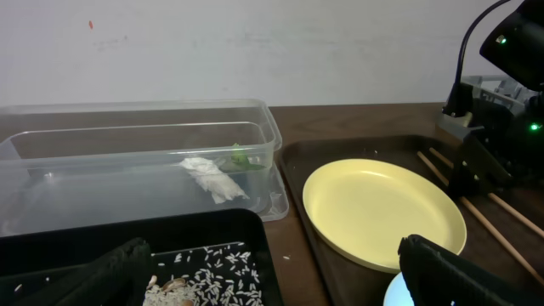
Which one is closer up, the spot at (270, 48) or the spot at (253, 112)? The spot at (253, 112) is nearer.
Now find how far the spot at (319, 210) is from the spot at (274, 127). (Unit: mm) That's roughly 117 millimetres.
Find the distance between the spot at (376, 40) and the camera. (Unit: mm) Its depth is about 586 millimetres.
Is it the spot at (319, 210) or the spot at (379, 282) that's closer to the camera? The spot at (379, 282) sits closer.
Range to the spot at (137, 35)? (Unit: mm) Roughly 500 millimetres.
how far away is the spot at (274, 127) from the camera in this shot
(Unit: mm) Approximately 311 millimetres.
